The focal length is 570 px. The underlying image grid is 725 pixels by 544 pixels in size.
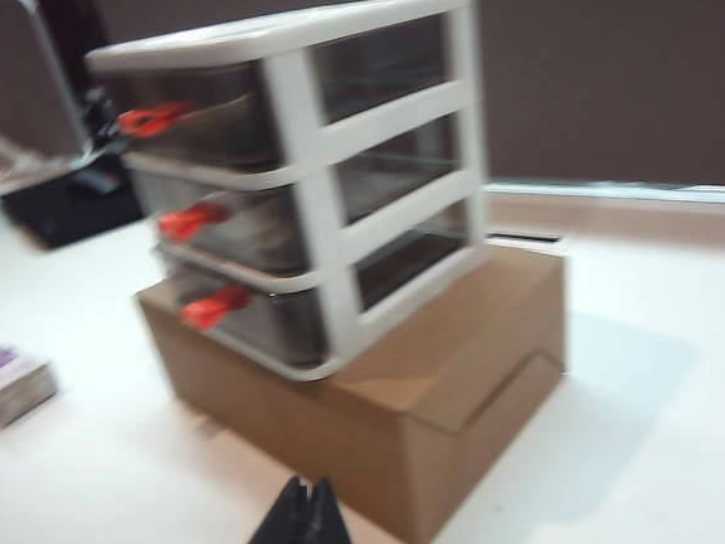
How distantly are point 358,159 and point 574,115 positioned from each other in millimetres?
440

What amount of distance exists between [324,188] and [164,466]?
23.1cm

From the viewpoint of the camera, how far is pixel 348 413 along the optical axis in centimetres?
27.7

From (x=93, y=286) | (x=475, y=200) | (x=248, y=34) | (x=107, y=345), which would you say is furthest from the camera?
(x=93, y=286)

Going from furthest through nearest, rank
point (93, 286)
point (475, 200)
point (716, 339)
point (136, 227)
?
point (136, 227) → point (93, 286) → point (716, 339) → point (475, 200)

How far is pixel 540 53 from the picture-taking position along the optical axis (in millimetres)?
621

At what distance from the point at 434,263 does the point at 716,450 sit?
190 millimetres

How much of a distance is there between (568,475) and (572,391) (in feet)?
0.247

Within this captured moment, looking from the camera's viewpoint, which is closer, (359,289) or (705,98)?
(359,289)

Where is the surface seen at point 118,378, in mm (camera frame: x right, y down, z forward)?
(-201, 88, 475)

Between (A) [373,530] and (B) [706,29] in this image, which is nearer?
(A) [373,530]

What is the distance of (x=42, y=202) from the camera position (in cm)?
92.1

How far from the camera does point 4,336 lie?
1.875 ft

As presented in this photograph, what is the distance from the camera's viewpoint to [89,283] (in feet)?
2.165

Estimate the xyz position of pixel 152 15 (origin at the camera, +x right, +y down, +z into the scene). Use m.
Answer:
(-0.327, -0.399, 0.904)

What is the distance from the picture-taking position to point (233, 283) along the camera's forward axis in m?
0.293

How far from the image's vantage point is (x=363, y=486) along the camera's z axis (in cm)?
29.9

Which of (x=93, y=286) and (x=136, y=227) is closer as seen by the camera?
(x=93, y=286)

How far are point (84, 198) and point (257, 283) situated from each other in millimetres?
756

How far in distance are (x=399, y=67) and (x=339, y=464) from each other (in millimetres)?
205

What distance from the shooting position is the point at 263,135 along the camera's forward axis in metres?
0.233

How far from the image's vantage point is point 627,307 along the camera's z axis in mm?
462

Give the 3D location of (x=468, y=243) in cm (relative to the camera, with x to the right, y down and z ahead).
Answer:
(6.6, -1.7, 35.2)
